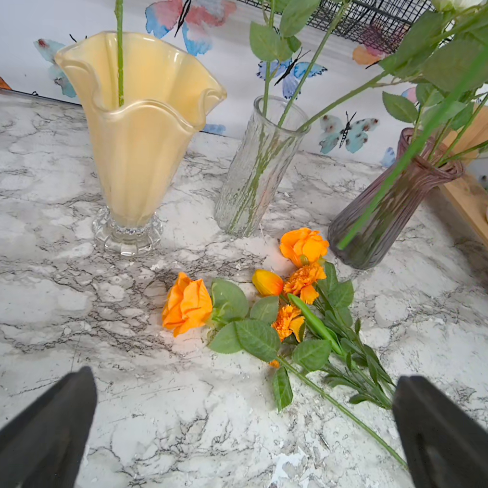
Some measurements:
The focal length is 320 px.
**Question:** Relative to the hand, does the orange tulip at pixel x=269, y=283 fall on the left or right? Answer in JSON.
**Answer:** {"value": "right"}

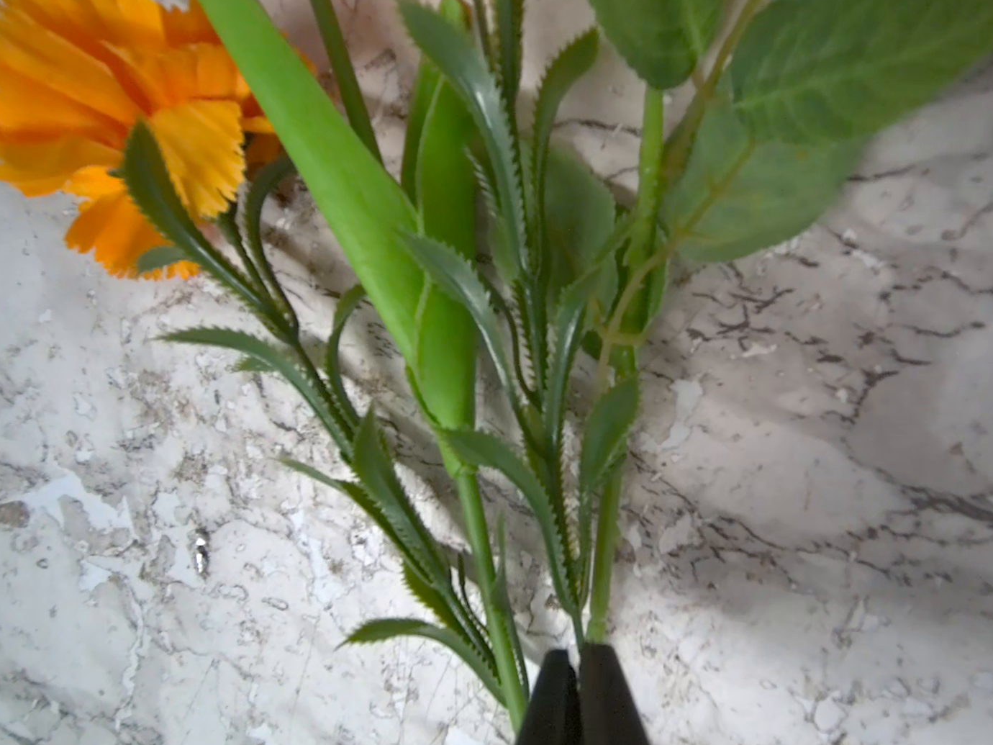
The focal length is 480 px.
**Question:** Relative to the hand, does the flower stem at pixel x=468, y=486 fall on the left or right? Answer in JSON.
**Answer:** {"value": "left"}

